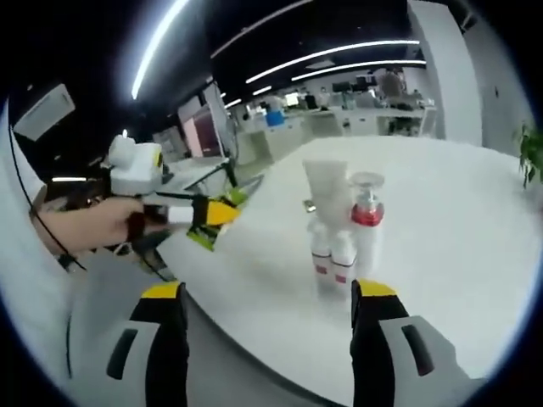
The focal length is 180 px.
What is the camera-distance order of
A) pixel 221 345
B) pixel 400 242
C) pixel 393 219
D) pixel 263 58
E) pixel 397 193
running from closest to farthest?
pixel 221 345, pixel 400 242, pixel 393 219, pixel 397 193, pixel 263 58

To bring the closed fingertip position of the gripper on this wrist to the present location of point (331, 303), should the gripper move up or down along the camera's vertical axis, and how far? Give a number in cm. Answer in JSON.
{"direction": "down", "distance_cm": 9.2}

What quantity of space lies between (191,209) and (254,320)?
7.66 inches

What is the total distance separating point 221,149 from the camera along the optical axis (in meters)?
0.68

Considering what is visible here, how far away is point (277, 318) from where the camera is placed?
23.6 centimetres

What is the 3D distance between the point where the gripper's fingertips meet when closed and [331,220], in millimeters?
126

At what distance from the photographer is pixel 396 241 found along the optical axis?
276 mm

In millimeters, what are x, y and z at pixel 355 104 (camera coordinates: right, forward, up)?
(2036, 3353, 2335)

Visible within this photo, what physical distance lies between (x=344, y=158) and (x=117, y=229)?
2.602 ft

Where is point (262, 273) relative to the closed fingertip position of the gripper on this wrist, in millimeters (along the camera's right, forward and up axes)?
(-22, 199, -75)

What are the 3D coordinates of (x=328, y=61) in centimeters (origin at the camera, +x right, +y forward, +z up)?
(154.1, 330.7, 366.6)

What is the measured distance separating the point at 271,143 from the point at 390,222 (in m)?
2.96

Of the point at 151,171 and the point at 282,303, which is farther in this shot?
the point at 282,303

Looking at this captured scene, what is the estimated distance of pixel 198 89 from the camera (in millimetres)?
518

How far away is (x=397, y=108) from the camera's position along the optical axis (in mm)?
2191

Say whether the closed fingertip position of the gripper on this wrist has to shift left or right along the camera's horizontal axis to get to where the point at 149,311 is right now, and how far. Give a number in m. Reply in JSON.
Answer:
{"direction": "left", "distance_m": 0.072}

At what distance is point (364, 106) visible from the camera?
321.1 centimetres

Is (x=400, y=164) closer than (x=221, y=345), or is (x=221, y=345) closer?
(x=221, y=345)

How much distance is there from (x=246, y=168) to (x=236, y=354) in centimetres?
357.9

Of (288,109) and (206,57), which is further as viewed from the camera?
(288,109)

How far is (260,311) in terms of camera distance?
0.25m

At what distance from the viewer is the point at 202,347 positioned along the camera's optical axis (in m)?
0.21

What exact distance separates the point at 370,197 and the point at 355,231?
4.4 centimetres

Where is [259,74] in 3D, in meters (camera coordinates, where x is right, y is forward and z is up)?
(-0.246, 3.926, 3.540)

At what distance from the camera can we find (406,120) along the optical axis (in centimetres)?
213.7

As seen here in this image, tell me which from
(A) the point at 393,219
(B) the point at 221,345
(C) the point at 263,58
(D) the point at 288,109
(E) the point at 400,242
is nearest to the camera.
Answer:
(B) the point at 221,345

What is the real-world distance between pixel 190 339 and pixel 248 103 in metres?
5.36
